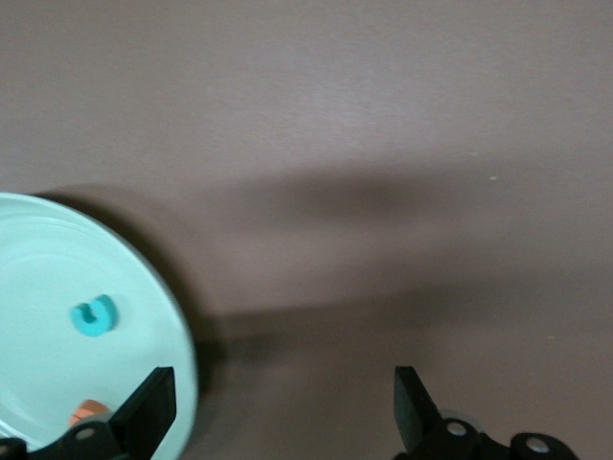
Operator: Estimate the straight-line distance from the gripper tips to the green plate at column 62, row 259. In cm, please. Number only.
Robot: 15.2
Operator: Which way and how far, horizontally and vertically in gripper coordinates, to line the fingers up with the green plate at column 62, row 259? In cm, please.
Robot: left by 13.4, up by 4.3
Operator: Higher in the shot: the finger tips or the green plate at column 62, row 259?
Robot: the green plate at column 62, row 259
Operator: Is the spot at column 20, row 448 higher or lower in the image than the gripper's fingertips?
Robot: lower
